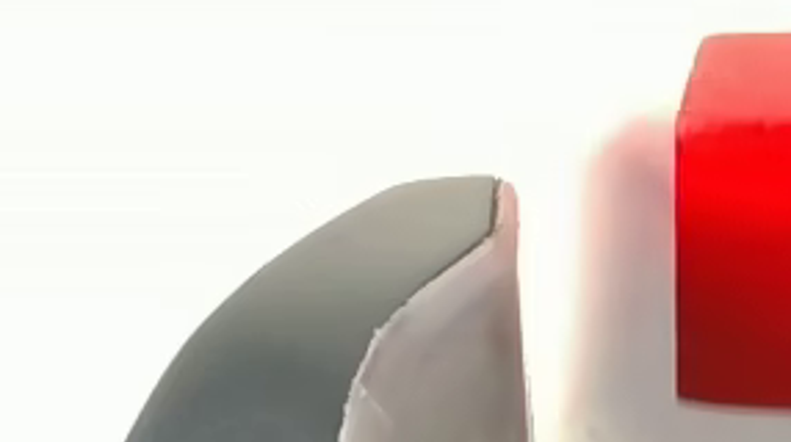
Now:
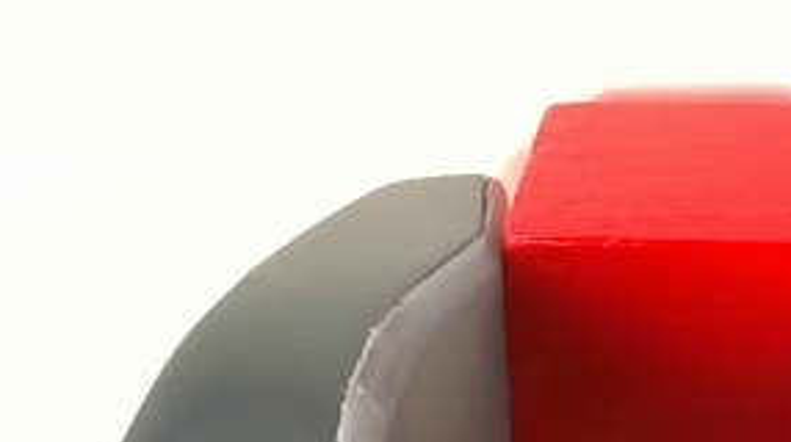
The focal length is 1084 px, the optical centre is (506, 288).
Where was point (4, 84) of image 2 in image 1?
[111, 76]
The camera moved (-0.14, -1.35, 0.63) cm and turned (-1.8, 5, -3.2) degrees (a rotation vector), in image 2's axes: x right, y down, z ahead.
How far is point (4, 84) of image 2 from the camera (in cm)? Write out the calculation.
Match in image 1: (111, 76)
Lens distortion: small
Corrected for the turn = (111, 76) rotated by (1.8, -5, 3.2) degrees = (11, 7)
Disparity in y = 7 - 84 = -77 px
Pixels from centre = 7 - 288 = -281 px
Depth = (focal length * move down - pixels from centre * move ahead) / disparity = (1084 * (-1.35) - (-281) * 0.63) / (-77) = (-1463.4 - (-177.03)) / (-77) = -1286.37 / (-77) = 16.7 cm
